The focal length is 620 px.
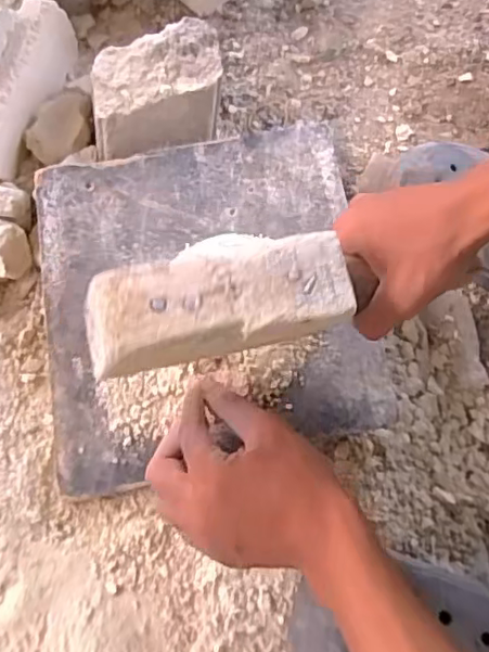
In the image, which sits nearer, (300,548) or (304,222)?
(300,548)

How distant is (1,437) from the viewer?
18.79 inches

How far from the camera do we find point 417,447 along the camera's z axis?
51.1 centimetres

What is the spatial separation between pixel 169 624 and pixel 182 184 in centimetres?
29.9

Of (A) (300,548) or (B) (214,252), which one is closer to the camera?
(A) (300,548)

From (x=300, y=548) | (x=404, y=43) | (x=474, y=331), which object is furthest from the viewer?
(x=404, y=43)

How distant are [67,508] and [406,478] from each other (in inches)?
9.63

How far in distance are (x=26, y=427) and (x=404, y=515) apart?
0.930 feet

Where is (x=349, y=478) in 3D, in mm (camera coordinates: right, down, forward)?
(80, 105, 493)

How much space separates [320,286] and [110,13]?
446 millimetres

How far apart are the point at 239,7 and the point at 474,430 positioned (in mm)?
475

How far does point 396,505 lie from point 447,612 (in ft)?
0.278

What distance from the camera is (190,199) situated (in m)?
0.496

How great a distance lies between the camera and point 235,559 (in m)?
0.417

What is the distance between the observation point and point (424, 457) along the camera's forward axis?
51.2cm

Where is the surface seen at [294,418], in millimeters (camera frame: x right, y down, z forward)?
(38, 59, 472)

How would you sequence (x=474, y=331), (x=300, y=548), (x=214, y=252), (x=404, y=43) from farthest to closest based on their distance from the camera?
(x=404, y=43), (x=474, y=331), (x=214, y=252), (x=300, y=548)

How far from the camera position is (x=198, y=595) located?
0.460 metres

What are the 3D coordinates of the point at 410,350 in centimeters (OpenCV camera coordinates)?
(14.1, 1.5, 53.0)

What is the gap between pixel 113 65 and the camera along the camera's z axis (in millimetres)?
501

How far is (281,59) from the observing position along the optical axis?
0.600 m

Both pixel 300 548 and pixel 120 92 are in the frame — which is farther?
pixel 120 92

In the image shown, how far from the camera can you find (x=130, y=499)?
18.67 inches
